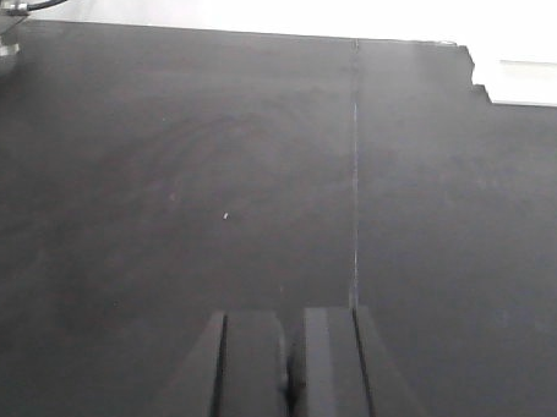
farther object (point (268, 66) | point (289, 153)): Point (268, 66)
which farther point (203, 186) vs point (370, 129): Point (370, 129)
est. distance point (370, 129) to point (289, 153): 91 millimetres
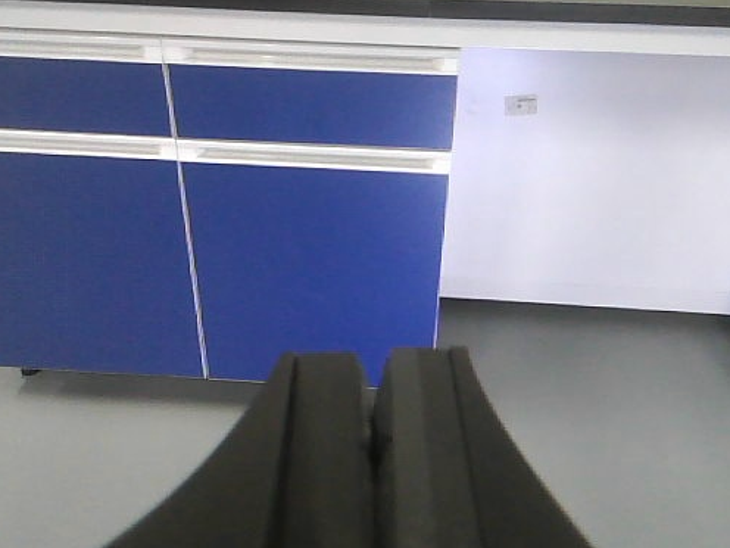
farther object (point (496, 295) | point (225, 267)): Point (496, 295)
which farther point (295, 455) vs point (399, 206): Point (399, 206)
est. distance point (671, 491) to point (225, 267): 774 millimetres
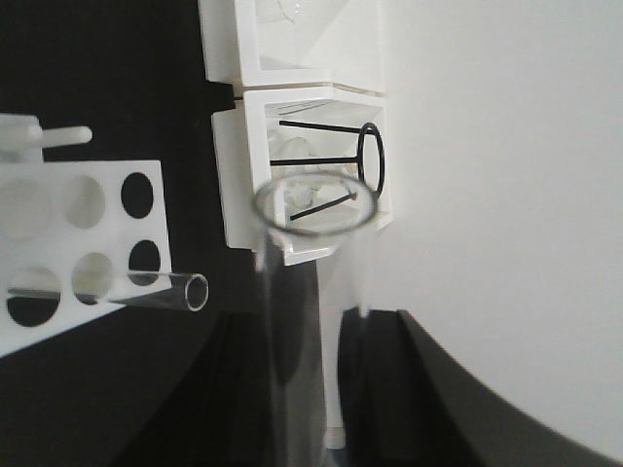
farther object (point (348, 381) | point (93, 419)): Point (93, 419)
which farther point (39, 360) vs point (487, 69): Point (487, 69)
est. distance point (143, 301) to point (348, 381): 156 millimetres
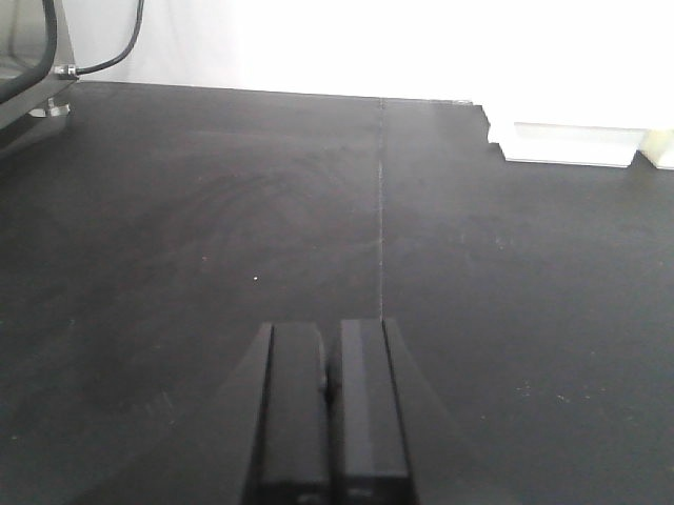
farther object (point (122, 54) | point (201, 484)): Point (122, 54)
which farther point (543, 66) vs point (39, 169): Point (543, 66)
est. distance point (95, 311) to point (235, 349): 103 millimetres
